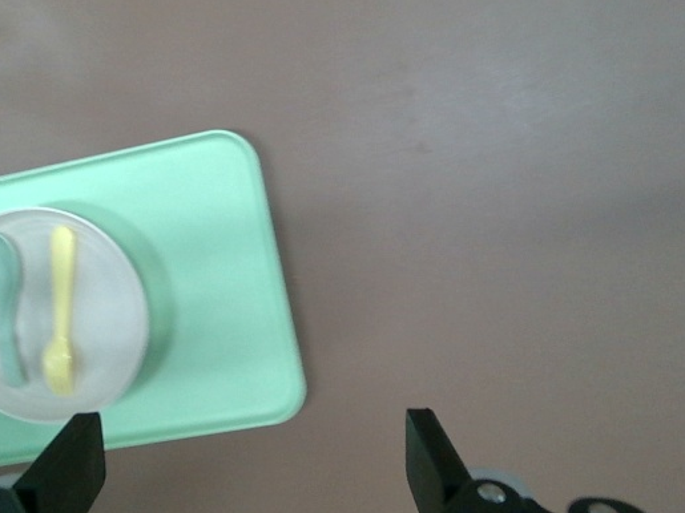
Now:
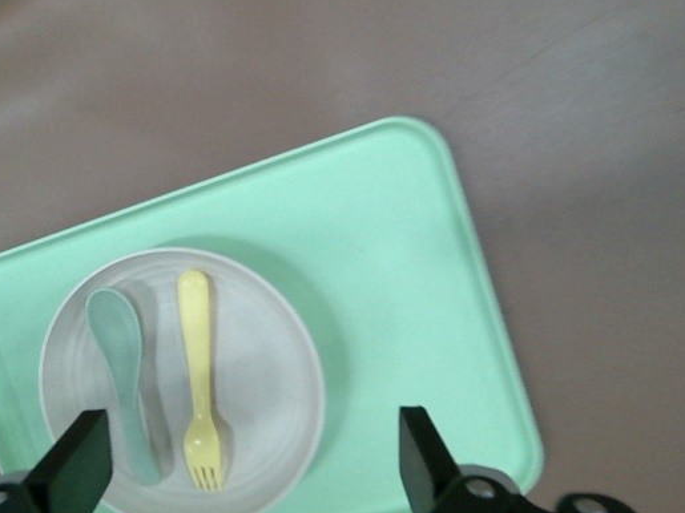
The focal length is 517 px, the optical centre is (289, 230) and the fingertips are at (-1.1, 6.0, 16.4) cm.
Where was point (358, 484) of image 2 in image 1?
[175, 401]
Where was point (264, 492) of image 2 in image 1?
[100, 399]
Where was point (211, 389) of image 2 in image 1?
[69, 319]
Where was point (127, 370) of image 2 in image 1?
[6, 297]
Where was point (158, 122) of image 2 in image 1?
[49, 109]
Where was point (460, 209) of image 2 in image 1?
[262, 206]
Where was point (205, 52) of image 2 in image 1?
[89, 60]
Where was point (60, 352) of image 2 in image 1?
out of view
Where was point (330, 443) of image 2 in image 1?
[155, 368]
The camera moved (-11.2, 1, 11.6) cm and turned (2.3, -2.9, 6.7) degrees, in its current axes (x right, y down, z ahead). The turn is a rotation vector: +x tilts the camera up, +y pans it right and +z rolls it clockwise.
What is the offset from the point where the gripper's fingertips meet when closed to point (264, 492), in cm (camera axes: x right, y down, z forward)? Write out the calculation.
Match in image 1: (100, 399)
Lens distortion: small
Corrected for the turn = (100, 399) rotated by (-2.3, 2.9, -6.7) degrees = (149, 439)
Shift in x = 149 - 264 = -115 px
Pixels from centre = 149 - 289 = -140 px
Depth = (focal length * move right - pixels from centre * move ahead) / shift = (517 * (-11.2) - (-140) * 11.6) / (-115) = (-5790.4 - (-1624)) / (-115) = -4166.4 / (-115) = 36.2 cm
Right of the camera ~ -1.8 cm
Down from the camera ~ 18.5 cm
From the fingertips = (right, down, depth) - fingertips = (-1.8, 18.5, 36.2) - (-1.1, 6.0, 16.4) = (-0.7, 12.5, 19.8) cm
Would closing now pinch that exact spot? no
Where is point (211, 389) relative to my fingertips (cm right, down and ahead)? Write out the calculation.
Match in image 1: (69, 319)
Lens distortion: small
Corrected for the turn = (69, 319) rotated by (-2.3, 2.9, -6.7) degrees = (110, 362)
Shift in x = 110 - 211 = -101 px
Pixels from centre = 110 - 289 = -179 px
Depth = (focal length * move right - pixels from centre * move ahead) / shift = (517 * (-11.2) - (-179) * 11.6) / (-101) = (-5790.4 - (-2076.4)) / (-101) = -3714 / (-101) = 36.8 cm
Right of the camera = (x - centre x) * depth / focal length = (211 - 289) * 36.8 / 517 = -5.6 cm
Down from the camera = (y - centre y) * depth / focal length = (389 - 230) * 36.8 / 517 = 11.3 cm
From the fingertips = (right, down, depth) - fingertips = (-5.6, 11.3, 36.8) - (-1.1, 6.0, 16.4) = (-4.5, 5.3, 20.4) cm
Would closing now pinch that exact spot? no
